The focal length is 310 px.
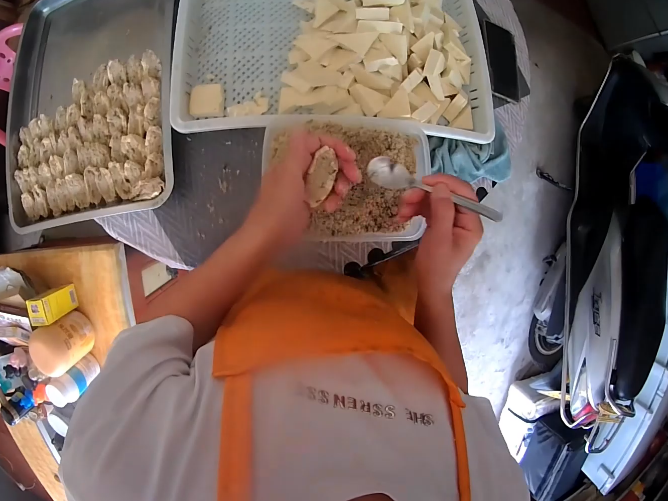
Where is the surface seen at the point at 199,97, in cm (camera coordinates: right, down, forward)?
(-17.4, -21.2, 35.4)

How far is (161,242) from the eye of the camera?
40.2 cm

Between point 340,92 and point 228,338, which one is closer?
point 228,338

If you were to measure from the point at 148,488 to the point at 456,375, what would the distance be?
379 millimetres

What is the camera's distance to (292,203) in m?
0.28

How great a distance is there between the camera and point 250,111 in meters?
0.37

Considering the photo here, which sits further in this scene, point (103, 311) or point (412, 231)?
point (103, 311)

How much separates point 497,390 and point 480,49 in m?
1.66

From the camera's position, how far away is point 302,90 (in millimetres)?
373

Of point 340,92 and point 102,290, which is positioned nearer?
point 340,92

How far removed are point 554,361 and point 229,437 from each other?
1.42 m

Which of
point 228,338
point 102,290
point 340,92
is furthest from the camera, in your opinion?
point 102,290

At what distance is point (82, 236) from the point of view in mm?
969

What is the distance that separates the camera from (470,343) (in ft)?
4.49

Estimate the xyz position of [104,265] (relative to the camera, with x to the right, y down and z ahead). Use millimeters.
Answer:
(-474, 23, 512)

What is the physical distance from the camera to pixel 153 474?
0.11 metres

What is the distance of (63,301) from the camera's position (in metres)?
0.44

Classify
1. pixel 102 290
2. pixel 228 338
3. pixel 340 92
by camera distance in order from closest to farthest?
pixel 228 338 → pixel 340 92 → pixel 102 290

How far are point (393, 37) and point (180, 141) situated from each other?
333mm

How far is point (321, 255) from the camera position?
1.446ft

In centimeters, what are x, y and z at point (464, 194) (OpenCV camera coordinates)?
(12.7, -5.4, 27.6)

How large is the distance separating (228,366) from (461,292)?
1.31m

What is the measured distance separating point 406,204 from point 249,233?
0.513ft
